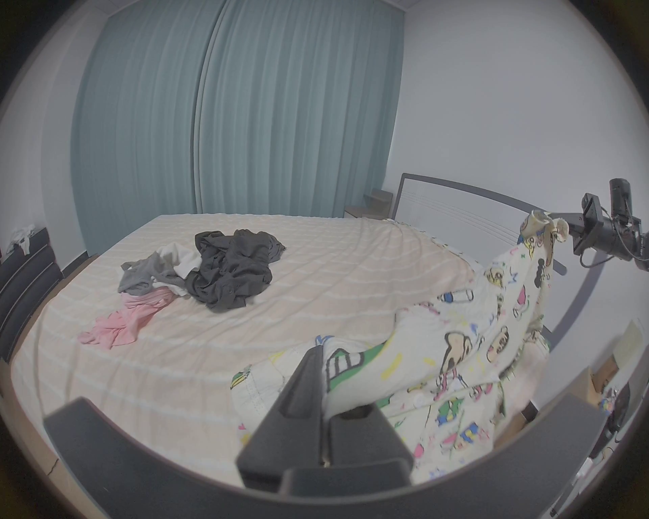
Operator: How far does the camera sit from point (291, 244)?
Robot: 82.2 cm.
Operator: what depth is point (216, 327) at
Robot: 36.1 cm.
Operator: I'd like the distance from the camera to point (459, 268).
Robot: 60.5 cm.
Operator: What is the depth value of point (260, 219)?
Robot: 112.1 cm.
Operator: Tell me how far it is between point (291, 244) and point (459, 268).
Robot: 75.2 cm.
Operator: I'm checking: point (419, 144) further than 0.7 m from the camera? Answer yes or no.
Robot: Yes.
